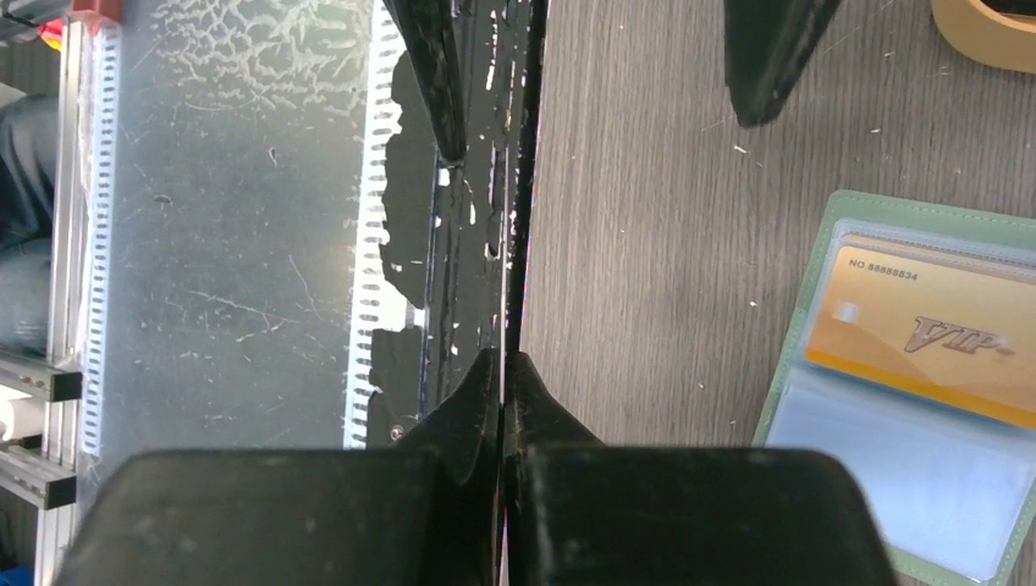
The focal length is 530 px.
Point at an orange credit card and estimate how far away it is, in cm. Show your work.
Pixel: (926, 322)
Endpoints: (918, 395), (960, 255)
Span in the image = √((960 - 918)² + (395 - 255)²) = 146 px
Physical span ≈ 6.0 cm
Distance = focal length × physical span / span in the image = 530 × 6.0 / 146 = 21.8 cm
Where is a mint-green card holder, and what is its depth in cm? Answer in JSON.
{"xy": [940, 463], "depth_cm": 22.0}
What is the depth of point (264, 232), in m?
0.425
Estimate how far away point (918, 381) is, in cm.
21.8
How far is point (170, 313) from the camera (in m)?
0.484
